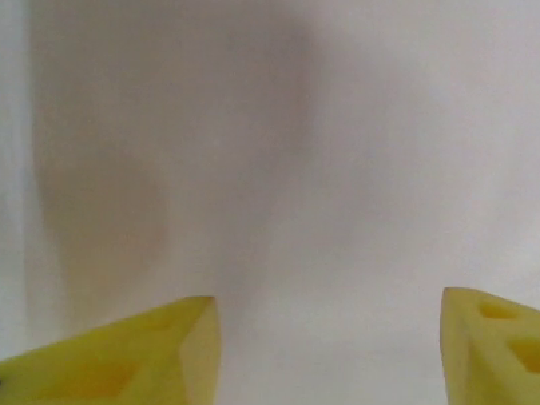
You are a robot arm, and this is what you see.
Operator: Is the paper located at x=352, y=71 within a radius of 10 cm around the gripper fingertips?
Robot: Yep
